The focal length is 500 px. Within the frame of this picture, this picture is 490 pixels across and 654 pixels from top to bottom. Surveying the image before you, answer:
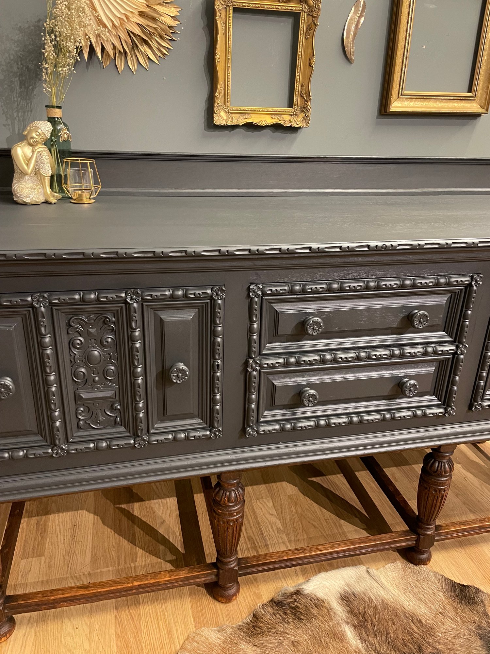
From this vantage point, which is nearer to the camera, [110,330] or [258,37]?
[110,330]

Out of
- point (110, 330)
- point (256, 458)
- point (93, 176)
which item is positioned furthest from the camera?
point (93, 176)

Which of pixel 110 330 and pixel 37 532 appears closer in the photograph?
pixel 110 330

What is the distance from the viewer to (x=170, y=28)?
4.84 feet

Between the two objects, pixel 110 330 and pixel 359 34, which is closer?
pixel 110 330

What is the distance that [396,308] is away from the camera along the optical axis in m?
1.23

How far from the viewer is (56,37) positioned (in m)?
1.37

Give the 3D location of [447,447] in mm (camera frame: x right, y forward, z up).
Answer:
(590, 1469, -352)

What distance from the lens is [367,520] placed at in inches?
71.3

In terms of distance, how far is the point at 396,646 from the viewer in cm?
138

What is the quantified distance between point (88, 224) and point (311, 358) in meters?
0.61

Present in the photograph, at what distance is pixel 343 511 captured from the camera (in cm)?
185

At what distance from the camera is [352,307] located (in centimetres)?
120

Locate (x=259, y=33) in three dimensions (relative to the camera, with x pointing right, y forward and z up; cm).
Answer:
(4, 153, 89)

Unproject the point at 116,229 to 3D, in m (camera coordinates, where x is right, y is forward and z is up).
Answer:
(-0.29, 1.12, 0.22)

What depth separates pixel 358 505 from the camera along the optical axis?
1888 mm

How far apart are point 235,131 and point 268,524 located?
134cm

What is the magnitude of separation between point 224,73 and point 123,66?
298 mm

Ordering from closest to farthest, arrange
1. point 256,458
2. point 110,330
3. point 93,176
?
point 110,330 < point 256,458 < point 93,176

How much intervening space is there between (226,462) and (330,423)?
28 centimetres

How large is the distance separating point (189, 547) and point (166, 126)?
1355 millimetres

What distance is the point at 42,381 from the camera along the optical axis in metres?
1.06

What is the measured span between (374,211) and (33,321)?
99 centimetres
